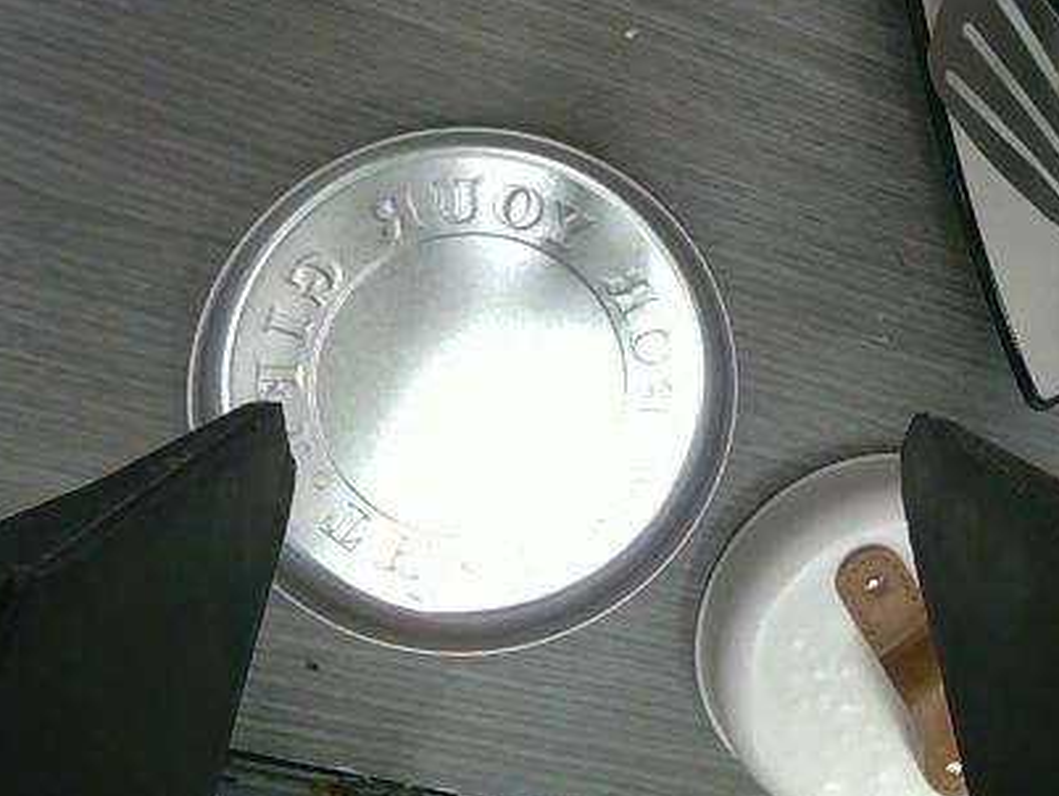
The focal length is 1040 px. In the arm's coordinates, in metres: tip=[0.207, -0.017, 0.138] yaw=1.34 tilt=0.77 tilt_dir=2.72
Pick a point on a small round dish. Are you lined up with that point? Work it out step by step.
Small round dish: at (483, 328)
Going straight down, the gripper lands at: (510, 313)
Gap right in the picture ≈ -0.006 m
Gap up in the picture ≈ -0.004 m
Picture right, in the arm's axes = (cos(yaw), sin(yaw)) = (cos(1.34), sin(1.34)) = (0.229, 0.973)
Picture up, in the arm's axes = (-sin(yaw), cos(yaw)) = (-0.973, 0.229)
Move = gap right × picture right + gap up × picture up = -0.006 × (0.229, 0.973) + (-0.004) × (-0.973, 0.229) = (0.003, -0.007) m
New position = tip + move = (0.207, -0.017) + (0.003, -0.007) = (0.210, -0.024) m
Length of the move = √(0.003² + (-0.007)²) = 0.008 m
Lined up (within 0.02 m)? 0.008 < 0.02, so yes
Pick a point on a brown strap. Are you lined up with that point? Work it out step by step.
Brown strap: at (881, 597)
Going straight down, the gripper lands at: (510, 313)
Gap right in the picture ≈ 0.096 m
Gap up in the picture ≈ -0.074 m
Picture right, in the arm's axes = (cos(yaw), sin(yaw)) = (cos(1.34), sin(1.34)) = (0.229, 0.973)
Picture up, in the arm's axes = (-sin(yaw), cos(yaw)) = (-0.973, 0.229)
Move = gap right × picture right + gap up × picture up = 0.096 × (0.229, 0.973) + (-0.074) × (-0.973, 0.229) = (0.094, 0.076) m
New position = tip + move = (0.207, -0.017) + (0.094, 0.076) = (0.301, 0.059) m
Length of the move = √(0.094² + 0.076²) = 0.121 m
Lined up (within 0.02 m)? 0.121 ≥ 0.02, so no
